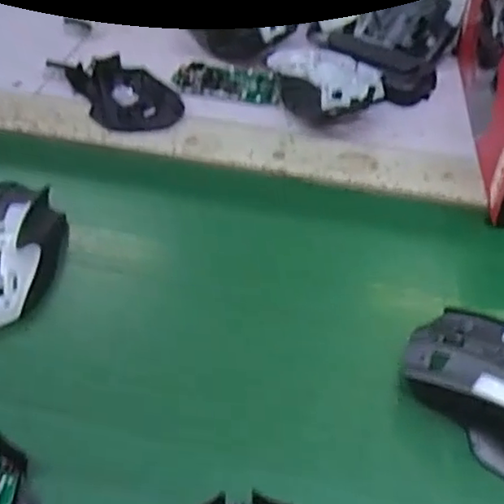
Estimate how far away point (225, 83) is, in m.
0.557
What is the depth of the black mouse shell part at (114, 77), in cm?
56.0
